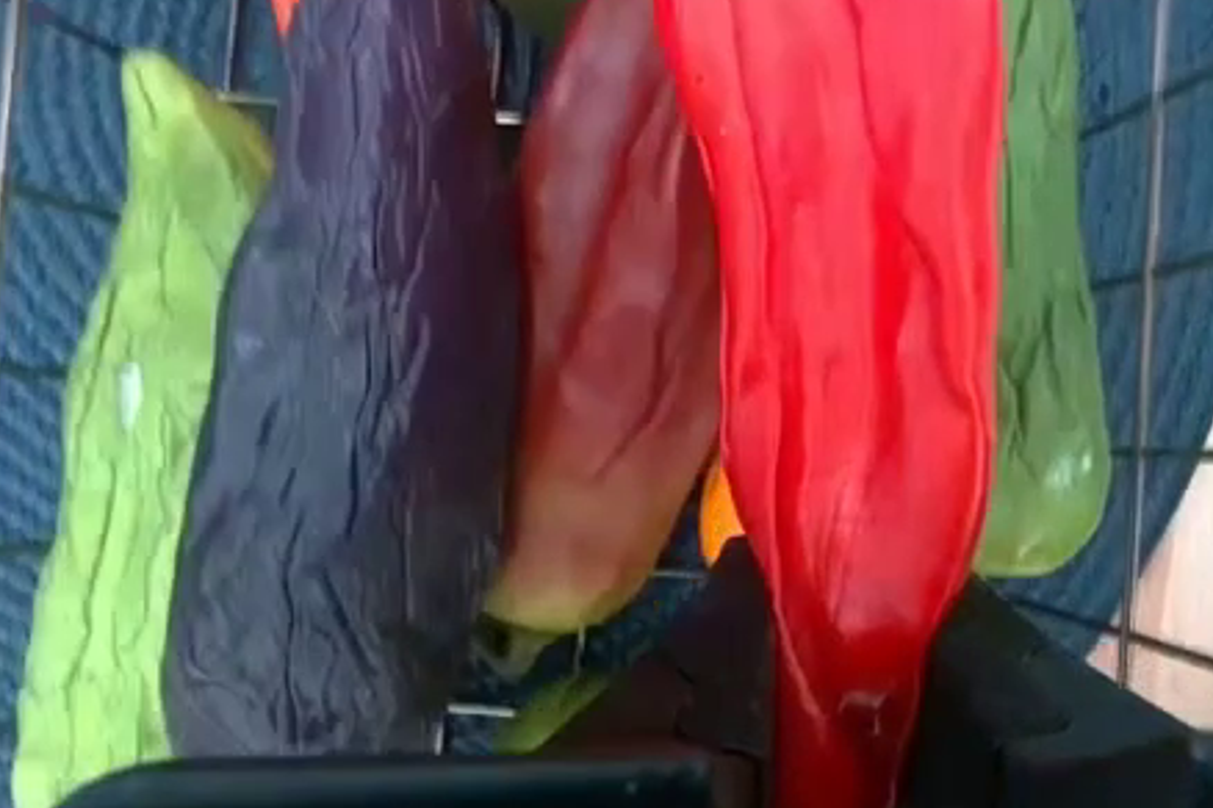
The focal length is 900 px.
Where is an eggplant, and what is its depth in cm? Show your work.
Pixel: (361, 424)
Endpoints: (219, 317), (519, 369)
Size in pixels = √((519 - 219)² + (369 - 317)²) = 304 px
Actual size ≈ 3.8 cm
Distance = focal length × actual size / size in pixels = 900 × 3.8 / 304 = 11.2 cm
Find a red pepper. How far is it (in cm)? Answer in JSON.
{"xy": [826, 12], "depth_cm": 8.1}
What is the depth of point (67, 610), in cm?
13.6
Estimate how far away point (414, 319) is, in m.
0.111
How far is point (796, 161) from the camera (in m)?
0.081
